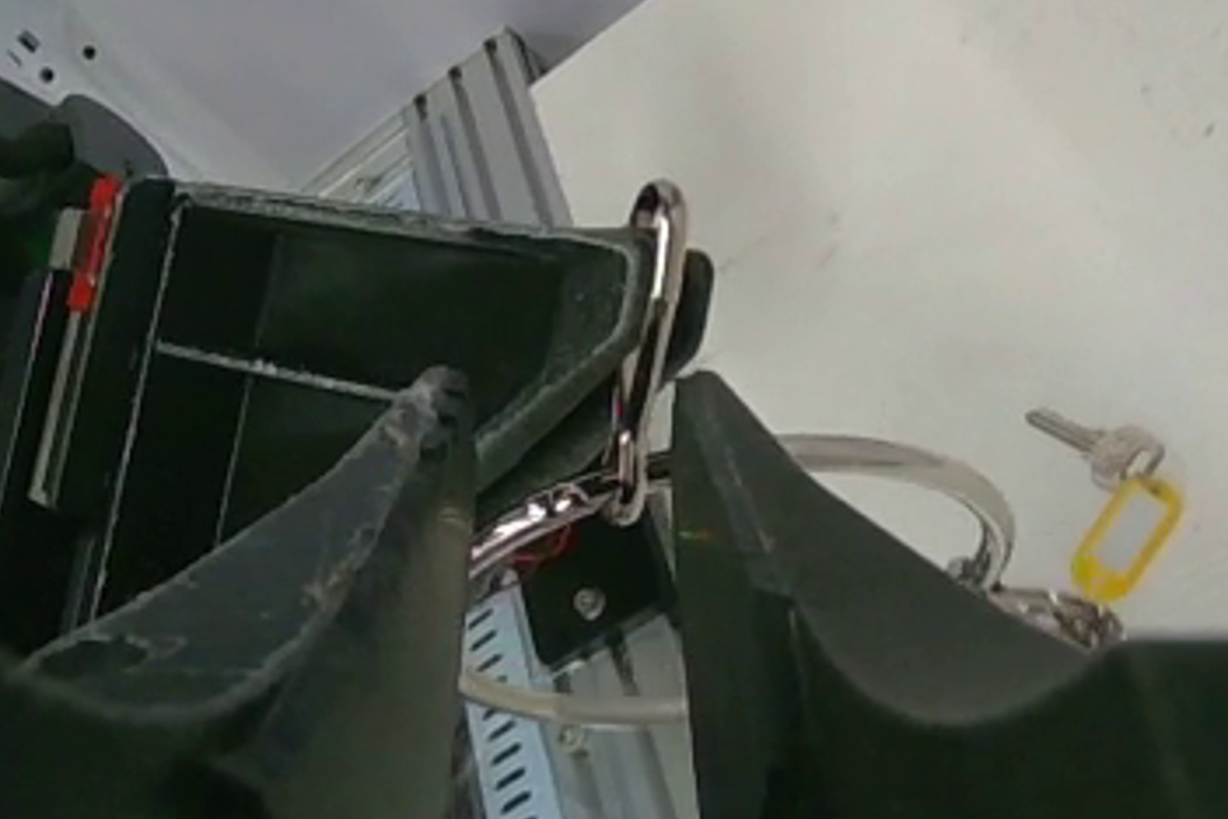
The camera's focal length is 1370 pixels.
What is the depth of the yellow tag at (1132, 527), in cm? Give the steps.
Real span ≈ 4.8 cm
Opposite edges: (1088, 596), (1162, 482)
Span in the image = √((1162 - 1088)² + (596 - 482)²) = 136 px
Depth = focal length · real span / span in the image = 1370 · 4.8 / 136 = 48.4 cm
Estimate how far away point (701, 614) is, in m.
0.109
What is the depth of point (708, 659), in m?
0.103
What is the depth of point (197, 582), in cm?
8.5
